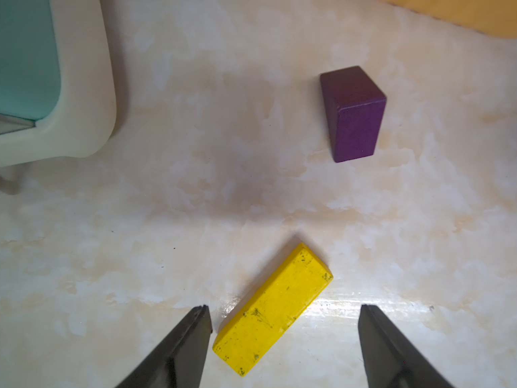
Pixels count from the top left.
I'm curious how wide the lone yellow bar at x=273, y=309 is.
1. 5.8 centimeters
2. 3.1 centimeters
2.
The lone yellow bar at x=273, y=309: how long?
1. 24.8 centimeters
2. 41.0 centimeters
3. 9.1 centimeters
4. 15.0 centimeters
3.
So how far away from us is the lone yellow bar at x=273, y=309 in this picture?
1. 10.1 centimeters
2. 15.0 centimeters
2.
how far is it the lone yellow bar at x=273, y=309 to the purple block at x=353, y=111
1. 12.7 centimeters
2. 27.4 centimeters
1.
